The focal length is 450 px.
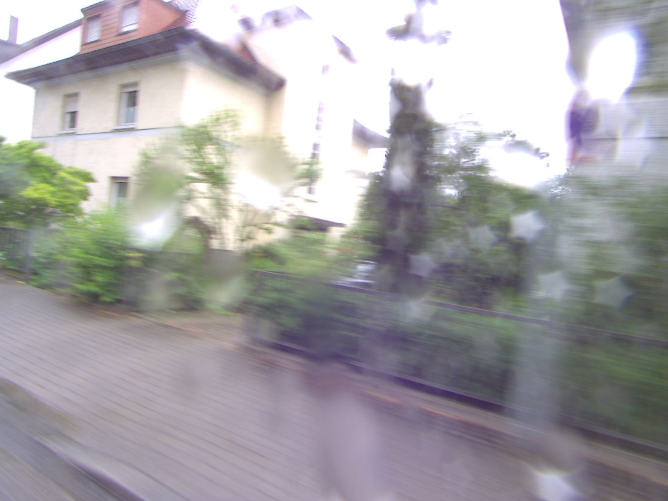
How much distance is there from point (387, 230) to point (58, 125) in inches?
644

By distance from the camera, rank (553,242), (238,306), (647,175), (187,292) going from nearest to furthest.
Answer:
(553,242) → (647,175) → (187,292) → (238,306)

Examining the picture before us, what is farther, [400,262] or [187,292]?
[187,292]

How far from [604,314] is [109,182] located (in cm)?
1454

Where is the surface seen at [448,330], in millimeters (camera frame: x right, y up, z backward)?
(1104, -735, -4205)

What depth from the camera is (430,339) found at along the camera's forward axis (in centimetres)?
432

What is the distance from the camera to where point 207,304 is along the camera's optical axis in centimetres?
915

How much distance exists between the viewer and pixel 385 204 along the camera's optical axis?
5.55 metres

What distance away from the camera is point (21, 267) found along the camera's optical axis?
917 centimetres

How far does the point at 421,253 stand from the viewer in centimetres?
553

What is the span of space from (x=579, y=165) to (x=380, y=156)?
2846mm

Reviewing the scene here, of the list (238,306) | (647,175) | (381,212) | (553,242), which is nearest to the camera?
(553,242)

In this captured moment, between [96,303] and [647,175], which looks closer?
[647,175]

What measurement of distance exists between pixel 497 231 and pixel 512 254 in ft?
3.68

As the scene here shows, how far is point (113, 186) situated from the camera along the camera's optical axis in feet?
49.4

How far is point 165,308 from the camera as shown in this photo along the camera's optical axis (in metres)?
7.84

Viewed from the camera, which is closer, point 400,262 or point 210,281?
point 400,262

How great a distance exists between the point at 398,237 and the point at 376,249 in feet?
1.16

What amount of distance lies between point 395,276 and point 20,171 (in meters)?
9.21

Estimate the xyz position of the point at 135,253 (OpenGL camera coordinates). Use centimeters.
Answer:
(-312, -6, -724)

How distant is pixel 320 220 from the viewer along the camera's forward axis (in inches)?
665

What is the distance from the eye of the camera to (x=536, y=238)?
12511 mm

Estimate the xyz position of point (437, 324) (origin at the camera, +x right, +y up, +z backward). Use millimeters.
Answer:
(1050, -723, -4438)
